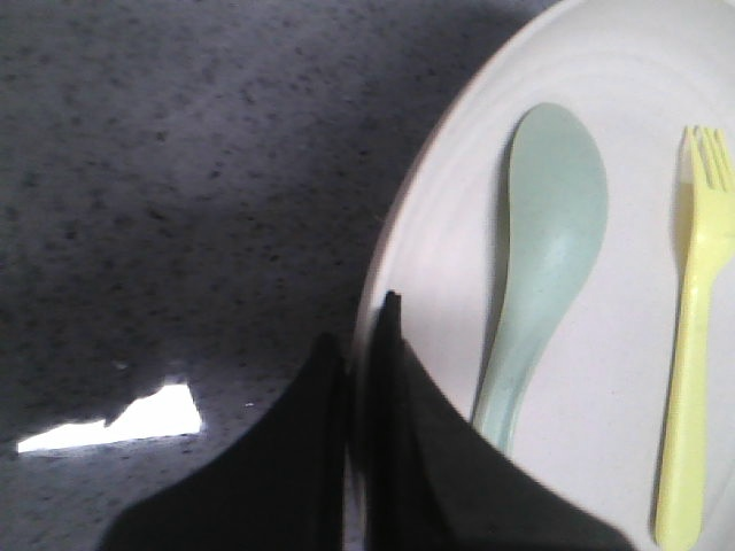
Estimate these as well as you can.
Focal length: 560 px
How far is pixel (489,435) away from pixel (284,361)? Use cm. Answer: 7.5
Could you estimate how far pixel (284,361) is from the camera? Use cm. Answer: 20.1
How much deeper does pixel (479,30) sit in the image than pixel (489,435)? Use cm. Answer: 7.8
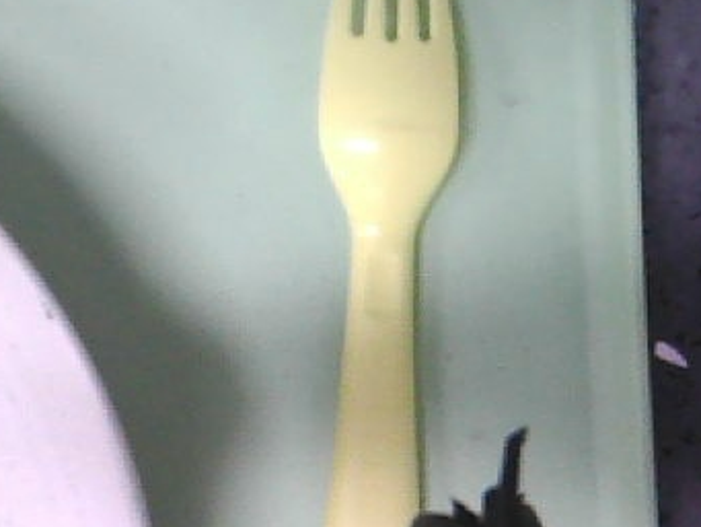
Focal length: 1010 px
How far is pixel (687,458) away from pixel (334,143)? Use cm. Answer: 9.3
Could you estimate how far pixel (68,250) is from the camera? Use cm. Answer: 19.8
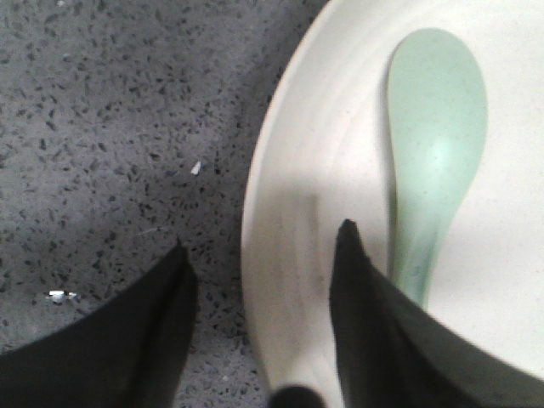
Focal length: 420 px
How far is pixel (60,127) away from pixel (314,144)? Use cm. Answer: 8.1
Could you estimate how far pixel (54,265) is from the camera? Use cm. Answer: 13.3
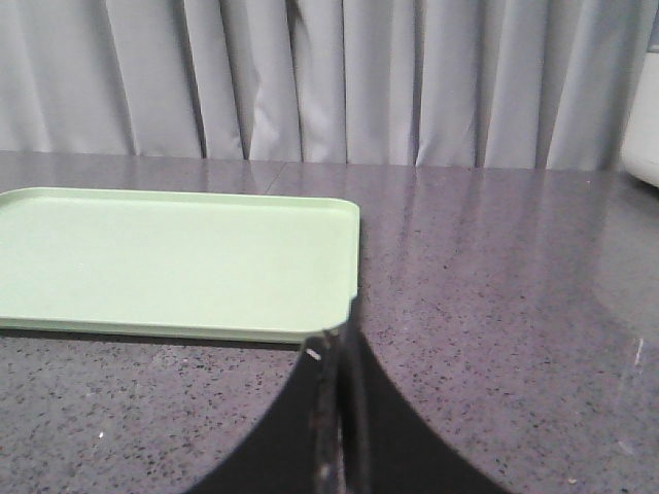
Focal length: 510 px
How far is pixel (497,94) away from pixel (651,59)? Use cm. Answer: 18.7
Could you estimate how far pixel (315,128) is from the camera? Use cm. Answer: 76.8
